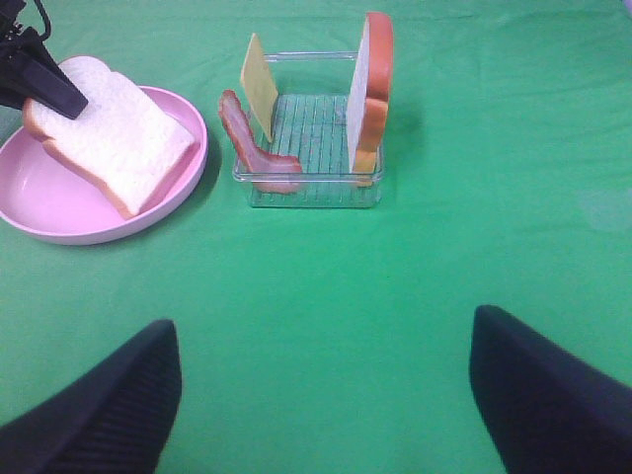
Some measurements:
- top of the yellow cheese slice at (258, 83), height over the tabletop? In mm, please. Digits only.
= 71
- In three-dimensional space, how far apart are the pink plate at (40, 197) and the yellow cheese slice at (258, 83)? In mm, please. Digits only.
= 239
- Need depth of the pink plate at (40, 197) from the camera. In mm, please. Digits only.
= 480
